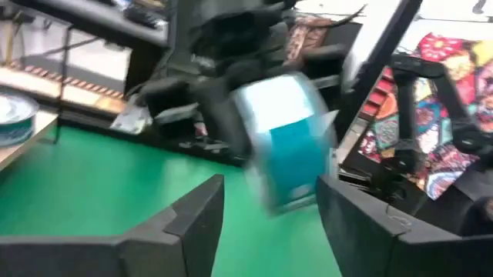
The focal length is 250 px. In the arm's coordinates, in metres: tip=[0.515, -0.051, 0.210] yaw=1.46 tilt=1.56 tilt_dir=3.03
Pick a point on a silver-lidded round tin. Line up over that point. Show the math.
Silver-lidded round tin: pixel (19, 108)
Spot straight below the gripper: below the image
Offset right in the image ≈ -0.265 m
Offset up in the image ≈ 0.197 m
Image right, in the arm's axes = (cos(yaw), sin(yaw)) = (cos(1.46), sin(1.46)) = (0.111, 0.994)
Image up, in the arm's axes = (-sin(yaw), cos(yaw)) = (-0.994, 0.111)
Move = offset right × image right + offset up × image up = -0.265 × (0.111, 0.994) + 0.197 × (-0.994, 0.111) = (-0.225, -0.242) m
Goal = tip + move = (0.515, -0.051) + (-0.225, -0.242) = (0.290, -0.293) m
Length of the move = √((-0.225)² + (-0.242)²) = 0.330 m
Lined up before the move (within 0.02 m)? 0.330 ≥ 0.02, so no
